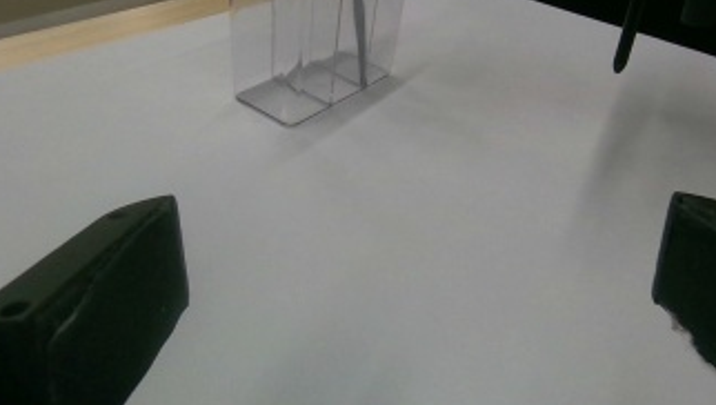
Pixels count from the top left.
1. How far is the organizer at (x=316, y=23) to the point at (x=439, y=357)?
20.8 centimeters
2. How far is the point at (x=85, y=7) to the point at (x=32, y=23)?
15.0 centimeters
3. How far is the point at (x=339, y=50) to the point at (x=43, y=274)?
29.0 centimeters
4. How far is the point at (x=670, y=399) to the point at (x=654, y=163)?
20.2 centimeters
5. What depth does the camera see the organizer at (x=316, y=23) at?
The depth is 29.8 centimeters.
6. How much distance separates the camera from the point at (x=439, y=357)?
21.2 centimeters, roughly.
